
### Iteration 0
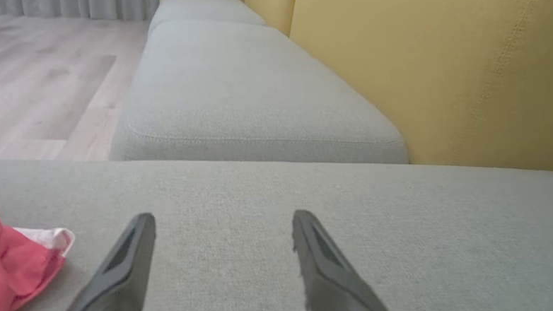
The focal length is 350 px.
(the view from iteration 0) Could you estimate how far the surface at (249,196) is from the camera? Maybe 36.8 centimetres.

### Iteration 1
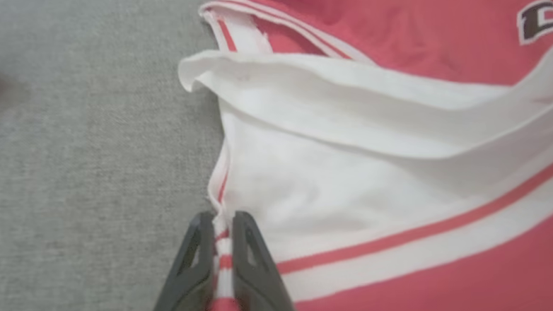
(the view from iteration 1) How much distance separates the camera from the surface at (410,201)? About 11.2 centimetres from the camera.

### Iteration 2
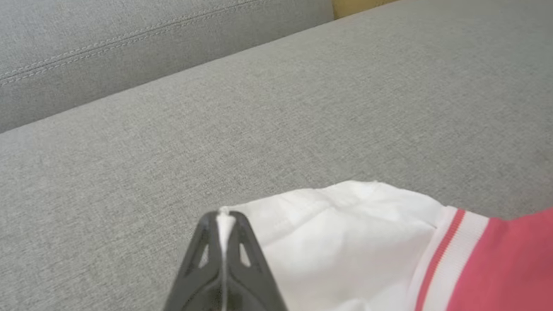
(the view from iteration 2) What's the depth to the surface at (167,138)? Roughly 21.8 centimetres.
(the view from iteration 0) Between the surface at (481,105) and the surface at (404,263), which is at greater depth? Probably the surface at (481,105).
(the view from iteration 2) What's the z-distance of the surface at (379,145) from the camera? Roughly 22.7 centimetres from the viewpoint.
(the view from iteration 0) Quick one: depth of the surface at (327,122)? I'd estimate 67.4 centimetres.
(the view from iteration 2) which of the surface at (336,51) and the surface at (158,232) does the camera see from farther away The surface at (336,51) is the more distant one.
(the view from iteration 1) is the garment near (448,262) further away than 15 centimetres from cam no
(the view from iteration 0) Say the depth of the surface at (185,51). Close to 95.5 centimetres.
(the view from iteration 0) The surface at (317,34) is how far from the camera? Depth: 129.4 centimetres.
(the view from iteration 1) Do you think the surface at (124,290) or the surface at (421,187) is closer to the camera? the surface at (124,290)
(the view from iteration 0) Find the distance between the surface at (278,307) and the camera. That's 24.5 centimetres.
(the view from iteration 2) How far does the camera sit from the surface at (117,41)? It's roughly 36.0 centimetres from the lens.
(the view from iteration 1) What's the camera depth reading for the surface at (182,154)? Roughly 12.0 centimetres.
